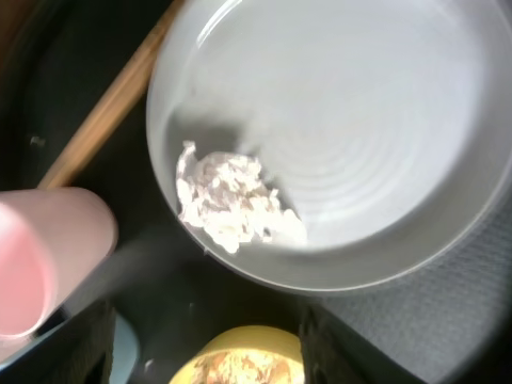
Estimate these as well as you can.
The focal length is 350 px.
### how far to strafe and how far to raise or lower to aim at the yellow bowl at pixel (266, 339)
Right by 0.037m, down by 0.102m

### What is the forward (approach-axis) distance from the jaw tips to the yellow bowl?
0.085m

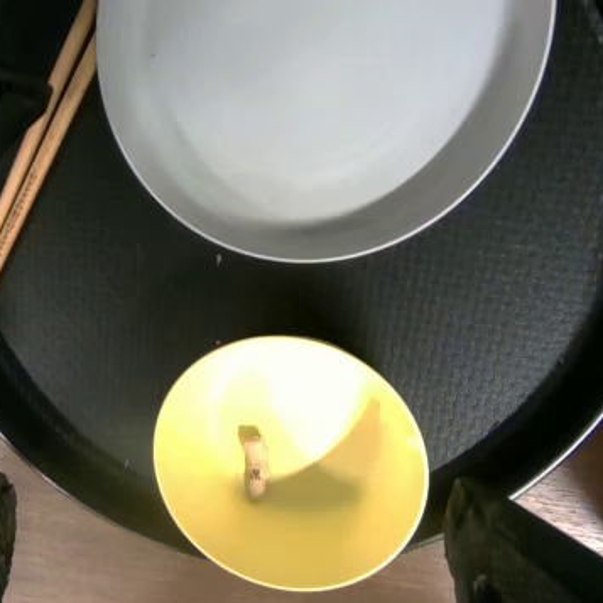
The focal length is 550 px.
### how far to strafe and how far to raise or lower to aim at the yellow bowl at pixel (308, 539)
Right by 0.038m, down by 0.138m

### What is the forward (approach-axis) distance from the jaw tips to the yellow bowl?
0.117m

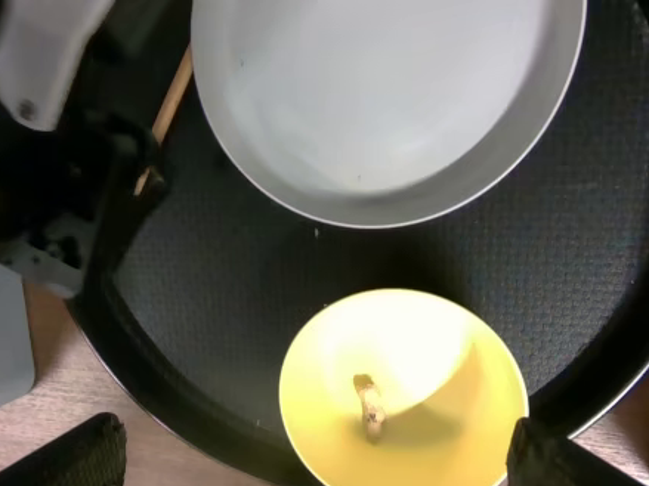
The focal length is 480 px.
### What is the forward (approach-axis) distance from the jaw tips to the round black tray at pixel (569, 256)?
0.155m

